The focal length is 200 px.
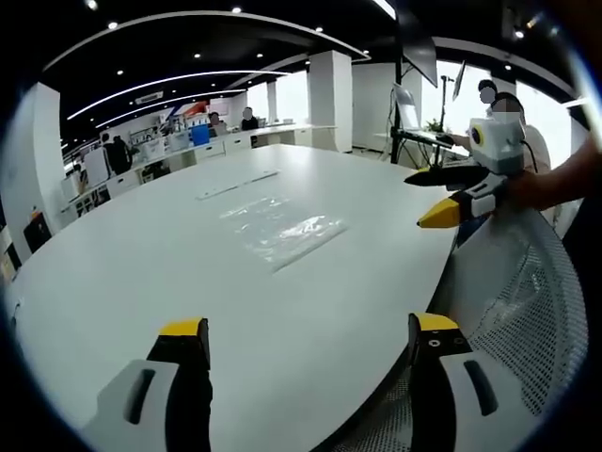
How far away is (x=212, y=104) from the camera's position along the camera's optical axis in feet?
18.396

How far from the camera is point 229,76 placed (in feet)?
15.985

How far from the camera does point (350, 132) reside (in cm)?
432.2

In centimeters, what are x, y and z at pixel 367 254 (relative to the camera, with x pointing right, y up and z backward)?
(9.6, -4.2, -30.7)

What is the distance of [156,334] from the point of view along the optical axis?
17.2 cm

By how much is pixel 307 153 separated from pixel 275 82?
595.1cm

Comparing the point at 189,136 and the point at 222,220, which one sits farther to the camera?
the point at 189,136

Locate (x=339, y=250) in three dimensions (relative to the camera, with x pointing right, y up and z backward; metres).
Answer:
(0.051, -0.037, -0.318)

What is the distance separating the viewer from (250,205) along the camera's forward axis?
478 mm

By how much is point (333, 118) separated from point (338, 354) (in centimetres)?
457.7

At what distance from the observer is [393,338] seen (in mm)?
180

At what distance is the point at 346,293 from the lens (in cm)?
24.3

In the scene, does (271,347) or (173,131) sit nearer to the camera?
(271,347)

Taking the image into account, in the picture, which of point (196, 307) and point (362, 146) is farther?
point (362, 146)

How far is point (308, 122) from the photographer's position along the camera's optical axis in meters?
4.499

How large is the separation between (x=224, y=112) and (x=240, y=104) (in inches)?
26.12

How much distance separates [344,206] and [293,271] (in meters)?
0.233

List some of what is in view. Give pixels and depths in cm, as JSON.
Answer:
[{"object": "zip bag", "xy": [282, 229], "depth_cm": 37.9}, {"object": "large white table", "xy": [141, 283], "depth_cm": 24.3}]
